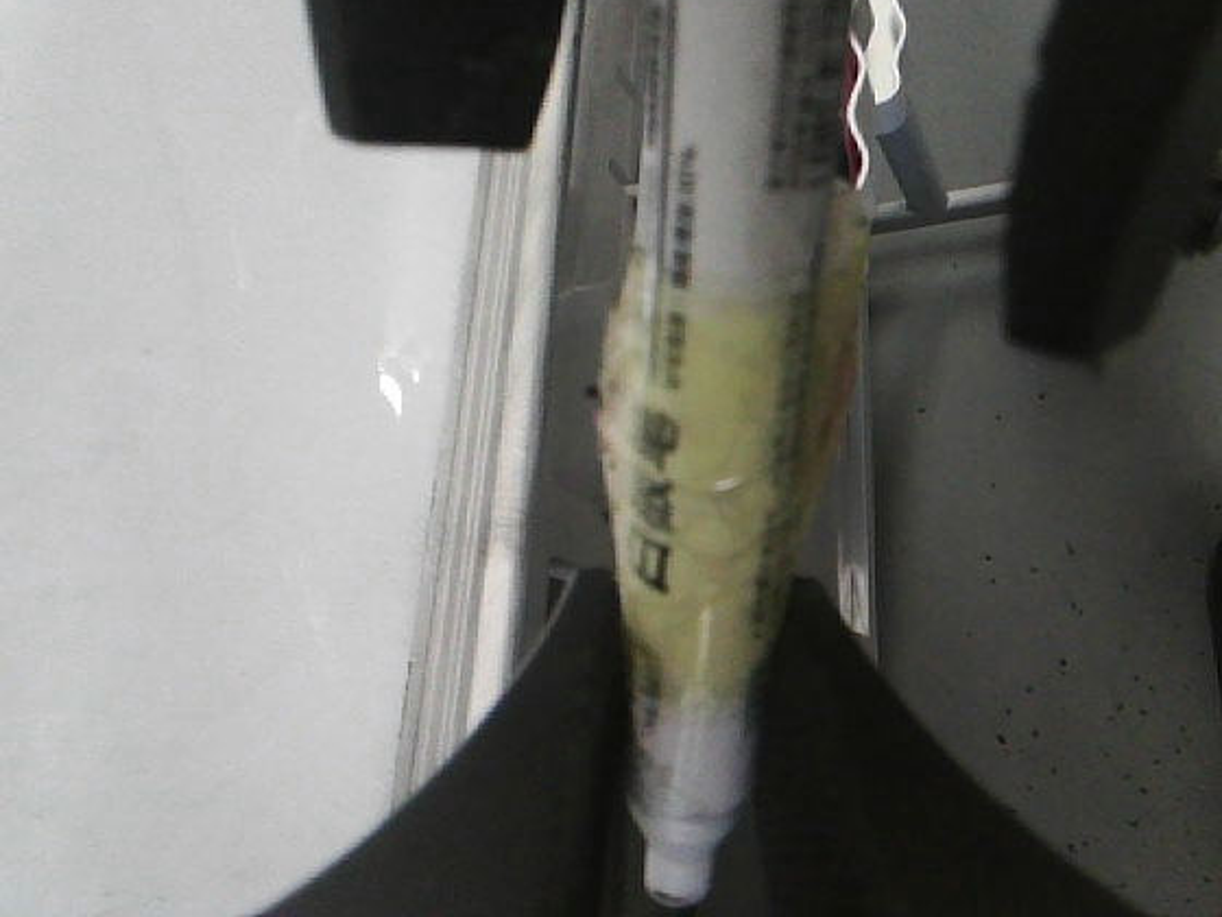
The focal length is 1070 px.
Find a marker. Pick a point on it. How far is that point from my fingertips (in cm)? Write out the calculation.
Where the fingertips would meet: pixel (696, 655), depth ≈ 11.6 cm
Marker: pixel (732, 418), depth ≈ 7.8 cm
Ahead = object depth − fingertip depth = 7.8 − 11.6 = -3.8 cm
Right of the fingertips ≈ 0.3 cm
Down from the fingertips ≈ -2.8 cm
Straight-line distance = √(ahead² + right² + down²) = √((-3.8)² + 0.3² + (-2.8)²) = 4.7 cm
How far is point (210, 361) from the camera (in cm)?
19.4
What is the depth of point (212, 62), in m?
0.212
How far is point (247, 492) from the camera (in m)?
0.189
